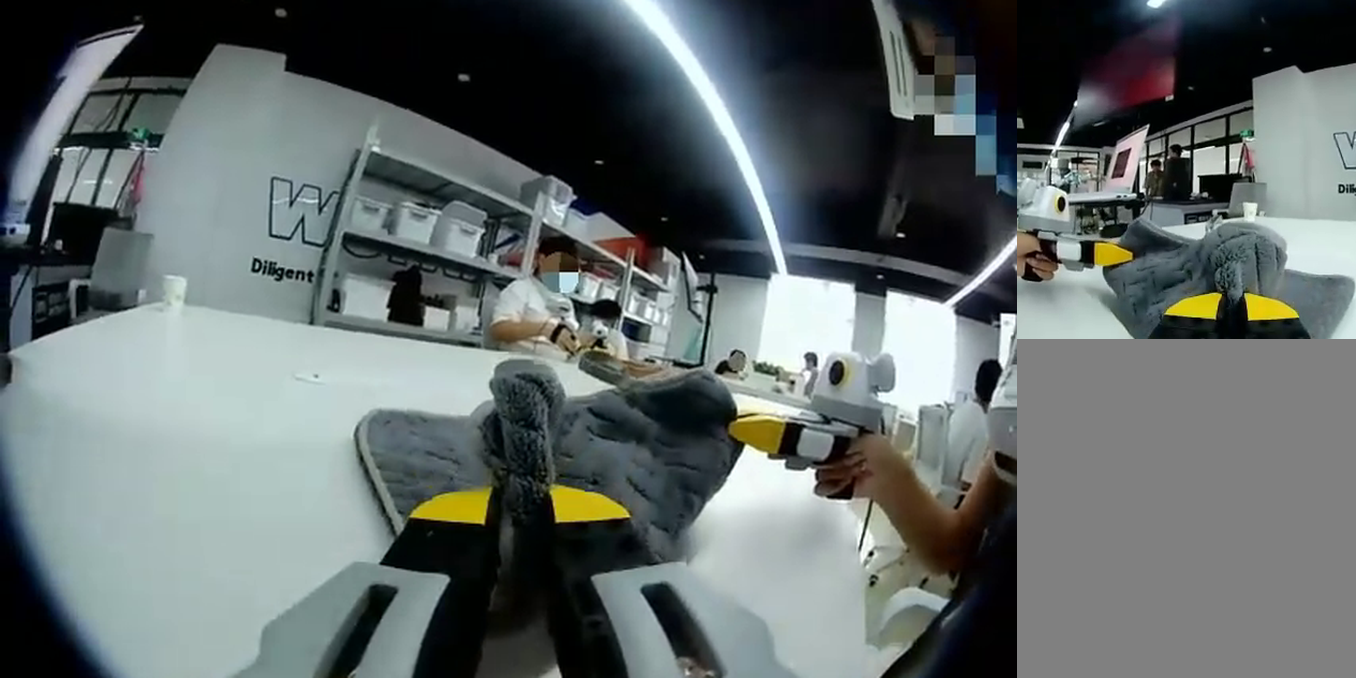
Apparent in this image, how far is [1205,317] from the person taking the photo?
7.5cm

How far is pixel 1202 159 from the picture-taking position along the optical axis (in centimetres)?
489.4

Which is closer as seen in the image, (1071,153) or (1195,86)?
(1195,86)

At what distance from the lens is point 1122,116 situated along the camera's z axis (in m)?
0.828

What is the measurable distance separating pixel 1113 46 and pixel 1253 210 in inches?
41.06

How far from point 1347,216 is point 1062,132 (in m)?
6.609

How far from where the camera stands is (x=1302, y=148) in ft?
8.317

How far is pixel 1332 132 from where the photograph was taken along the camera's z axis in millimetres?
2371

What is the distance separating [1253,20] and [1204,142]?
3056 millimetres

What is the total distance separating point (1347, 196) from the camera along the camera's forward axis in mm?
2161

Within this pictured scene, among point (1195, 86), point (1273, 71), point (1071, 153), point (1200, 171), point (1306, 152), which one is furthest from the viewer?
point (1071, 153)

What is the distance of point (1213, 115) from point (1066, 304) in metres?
4.660

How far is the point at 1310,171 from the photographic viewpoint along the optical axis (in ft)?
8.241

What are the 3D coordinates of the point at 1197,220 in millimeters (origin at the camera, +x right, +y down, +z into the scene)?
(124, 582, 2552)

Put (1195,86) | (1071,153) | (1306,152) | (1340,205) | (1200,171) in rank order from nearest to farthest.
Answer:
(1340,205) → (1306,152) → (1195,86) → (1200,171) → (1071,153)

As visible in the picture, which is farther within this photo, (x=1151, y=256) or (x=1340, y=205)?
(x=1340, y=205)

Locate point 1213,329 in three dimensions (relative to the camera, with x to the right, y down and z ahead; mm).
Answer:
(8, 57, 66)

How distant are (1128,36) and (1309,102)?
8.400ft

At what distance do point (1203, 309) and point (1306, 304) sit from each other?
182 millimetres

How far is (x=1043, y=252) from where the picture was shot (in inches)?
9.69

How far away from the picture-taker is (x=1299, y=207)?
8.192 ft

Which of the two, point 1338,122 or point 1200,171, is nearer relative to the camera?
point 1338,122

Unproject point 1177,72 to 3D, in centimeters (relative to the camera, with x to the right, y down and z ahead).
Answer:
(-3.9, -31.7, 69.4)
